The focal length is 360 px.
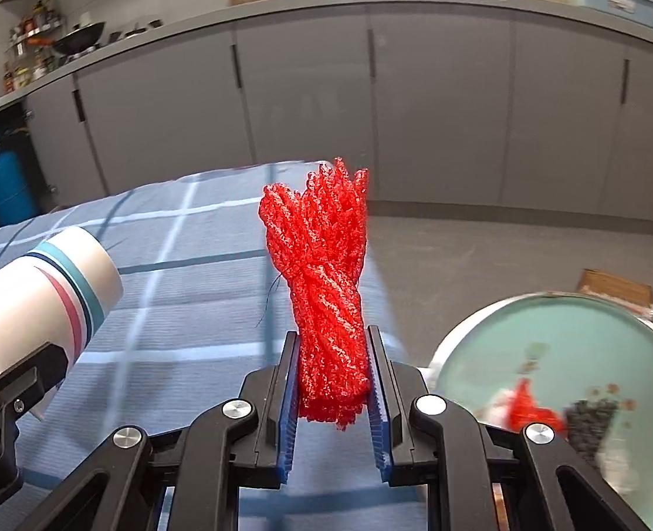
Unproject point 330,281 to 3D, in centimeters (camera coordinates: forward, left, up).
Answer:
(12.3, -0.1, -0.5)

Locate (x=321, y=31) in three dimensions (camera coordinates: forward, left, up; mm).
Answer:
(902, 14, 681)

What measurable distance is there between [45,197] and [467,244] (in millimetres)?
2097

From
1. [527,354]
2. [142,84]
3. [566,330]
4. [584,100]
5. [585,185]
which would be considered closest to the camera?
[566,330]

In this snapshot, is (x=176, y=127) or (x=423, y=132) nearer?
(x=423, y=132)

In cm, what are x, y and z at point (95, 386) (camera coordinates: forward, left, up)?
(20.3, 15.8, -8.5)

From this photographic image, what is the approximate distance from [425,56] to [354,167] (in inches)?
16.92

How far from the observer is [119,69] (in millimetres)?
1075

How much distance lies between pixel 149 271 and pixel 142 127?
1201 millimetres

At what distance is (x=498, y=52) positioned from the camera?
82.2 centimetres

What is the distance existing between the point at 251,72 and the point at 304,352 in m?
1.137

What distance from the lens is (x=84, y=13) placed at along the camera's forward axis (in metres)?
1.402

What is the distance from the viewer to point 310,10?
865mm

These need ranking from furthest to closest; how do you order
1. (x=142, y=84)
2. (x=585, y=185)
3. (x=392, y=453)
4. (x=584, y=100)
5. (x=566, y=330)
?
(x=142, y=84)
(x=585, y=185)
(x=584, y=100)
(x=566, y=330)
(x=392, y=453)

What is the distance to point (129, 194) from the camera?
1.461 feet

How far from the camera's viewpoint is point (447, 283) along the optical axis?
996 mm

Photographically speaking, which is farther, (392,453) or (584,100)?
(584,100)

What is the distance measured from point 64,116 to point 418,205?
1590 millimetres

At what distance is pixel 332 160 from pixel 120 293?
1.054 metres

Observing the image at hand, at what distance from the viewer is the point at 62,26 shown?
144.0 cm

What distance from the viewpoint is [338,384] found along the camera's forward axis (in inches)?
3.85

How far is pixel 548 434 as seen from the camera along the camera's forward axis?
0.062 metres
